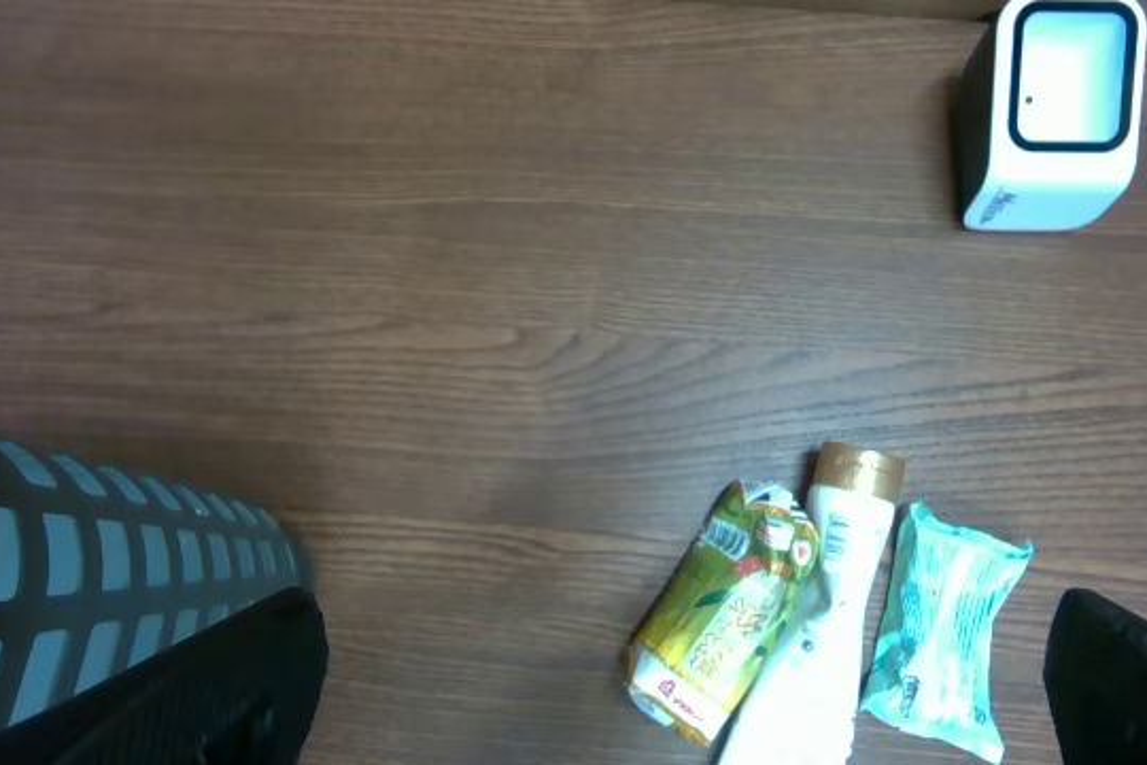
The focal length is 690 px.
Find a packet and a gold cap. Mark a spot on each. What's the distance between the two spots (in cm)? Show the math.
Packet: pixel (710, 630), depth ≈ 36.1 cm
Gold cap: pixel (852, 468), depth ≈ 37.6 cm
Difference in the image plane ≈ 11.4 cm
Depth difference = 37.6 − 36.1 = 1.5 cm
Distance = √(difference in the image plane² + depth difference²) = √(11.4² + 1.5²) = 11.5 cm
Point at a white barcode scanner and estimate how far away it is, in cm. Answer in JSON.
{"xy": [1050, 86], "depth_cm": 40.1}
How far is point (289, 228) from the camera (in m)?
0.453
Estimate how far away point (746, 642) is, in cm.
36.0
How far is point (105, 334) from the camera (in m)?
0.435
